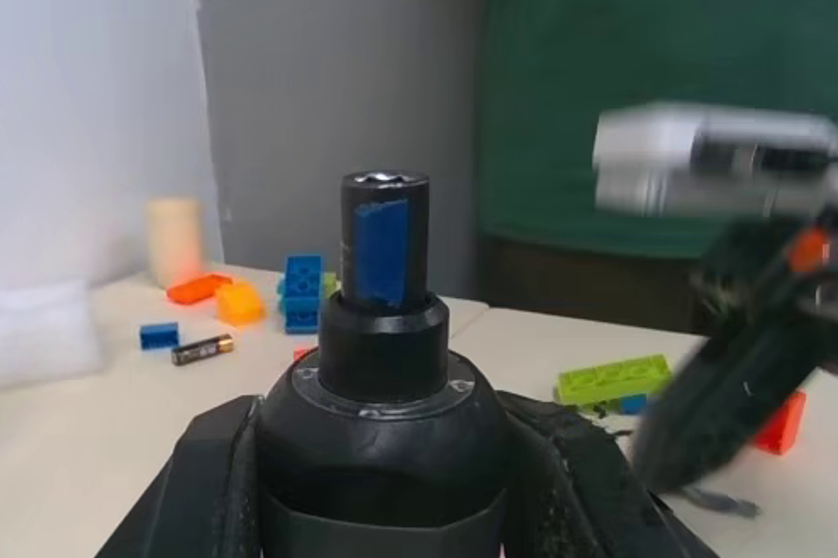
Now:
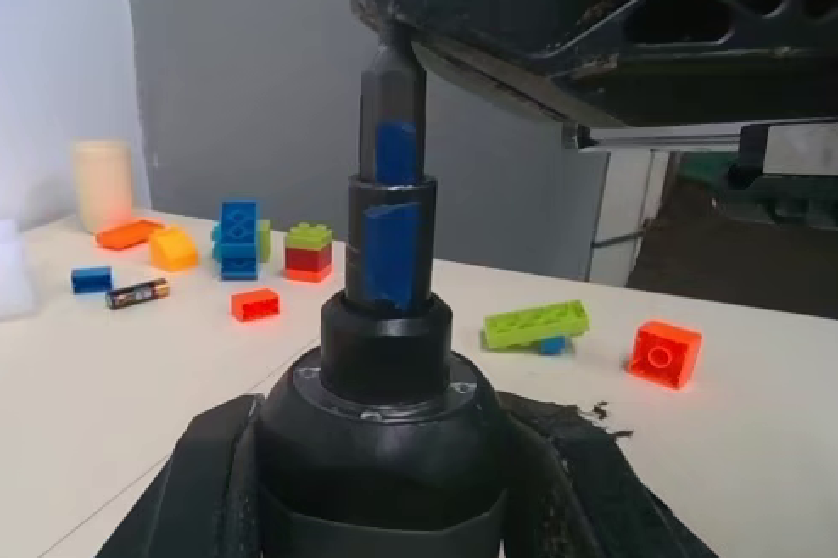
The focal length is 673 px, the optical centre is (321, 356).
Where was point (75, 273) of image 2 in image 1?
[143, 330]
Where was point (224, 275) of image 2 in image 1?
[289, 329]
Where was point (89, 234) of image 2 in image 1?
[160, 289]
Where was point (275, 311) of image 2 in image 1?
hidden
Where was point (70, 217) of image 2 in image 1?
[142, 273]
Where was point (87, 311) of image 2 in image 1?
[153, 367]
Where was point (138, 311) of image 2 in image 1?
[202, 367]
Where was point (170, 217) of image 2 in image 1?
[240, 271]
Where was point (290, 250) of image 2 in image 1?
hidden
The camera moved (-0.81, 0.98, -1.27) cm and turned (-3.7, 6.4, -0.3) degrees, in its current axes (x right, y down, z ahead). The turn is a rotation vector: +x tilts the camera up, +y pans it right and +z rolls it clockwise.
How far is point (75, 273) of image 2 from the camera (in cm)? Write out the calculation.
In image 1: (143, 330)
Lens distortion: small
With the camera's turn undone = (143, 330) rotated by (3.7, -6.4, 0.3) degrees = (59, 283)
Shift in x = 59 − 75 = -16 px
Pixels from centre = 59 − 321 = -262 px
Depth = (focal length × move right − pixels from centre × move ahead) ÷ shift = (673 × (-0.81) − (-262) × (-1.27)) ÷ (-16) = (-545.13 − 332.74) ÷ (-16) = -877.87 ÷ (-16) = 54.9 cm
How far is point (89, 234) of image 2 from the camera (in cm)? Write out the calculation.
In image 1: (160, 289)
Lens distortion: small
With the camera's turn undone = (160, 289) rotated by (3.7, -6.4, 0.3) degrees = (77, 241)
Shift in x = 77 − 89 = -12 px
Pixels from centre = 77 − 321 = -244 px
Depth = (focal length × move right − pixels from centre × move ahead) ÷ shift = (673 × (-0.81) − (-244) × (-1.27)) ÷ (-12) = (-545.13 − 309.88) ÷ (-12) = -855.01 ÷ (-12) = 71.3 cm
